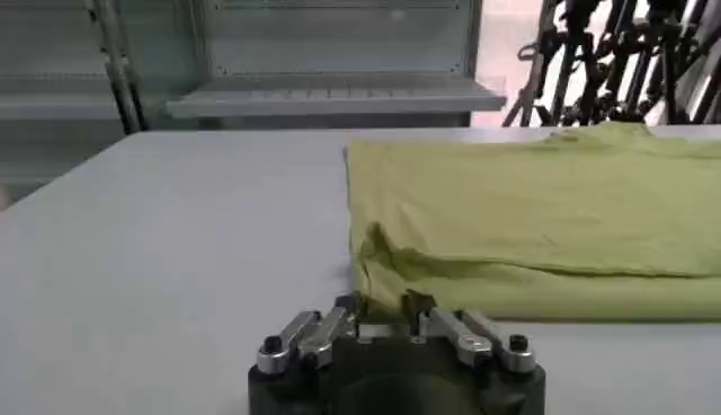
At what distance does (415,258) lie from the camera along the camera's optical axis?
0.831ft

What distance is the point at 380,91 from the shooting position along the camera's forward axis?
1.063 metres

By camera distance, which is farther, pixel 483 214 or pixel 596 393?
pixel 483 214

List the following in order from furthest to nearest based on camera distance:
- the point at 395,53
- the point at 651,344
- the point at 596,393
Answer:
the point at 395,53, the point at 651,344, the point at 596,393

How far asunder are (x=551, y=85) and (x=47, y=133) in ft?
5.774

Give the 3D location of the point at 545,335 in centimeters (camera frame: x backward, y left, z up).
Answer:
(-20.5, -10.2, -6.8)

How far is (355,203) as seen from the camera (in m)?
0.341

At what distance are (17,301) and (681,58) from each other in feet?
5.744

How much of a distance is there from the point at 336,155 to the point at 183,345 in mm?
300

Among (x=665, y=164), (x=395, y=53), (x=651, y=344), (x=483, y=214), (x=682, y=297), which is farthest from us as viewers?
(x=395, y=53)

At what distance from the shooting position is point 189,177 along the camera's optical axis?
0.398m

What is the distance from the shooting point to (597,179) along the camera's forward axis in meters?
0.391

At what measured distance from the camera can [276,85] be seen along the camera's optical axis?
1.144 meters

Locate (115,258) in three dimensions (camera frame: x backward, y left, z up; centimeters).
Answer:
(-26.9, 18.0, -3.4)

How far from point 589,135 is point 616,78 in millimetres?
848

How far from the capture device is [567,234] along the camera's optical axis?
0.297 metres

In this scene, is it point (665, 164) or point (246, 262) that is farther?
point (665, 164)

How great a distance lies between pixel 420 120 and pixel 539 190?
1.015m

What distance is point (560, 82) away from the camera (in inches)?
43.74

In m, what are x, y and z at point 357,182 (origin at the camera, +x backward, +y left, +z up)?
(-0.384, 0.004, 0.031)

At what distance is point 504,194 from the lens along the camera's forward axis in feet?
1.177

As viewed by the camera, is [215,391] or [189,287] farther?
[189,287]

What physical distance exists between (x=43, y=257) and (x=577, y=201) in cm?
44.5
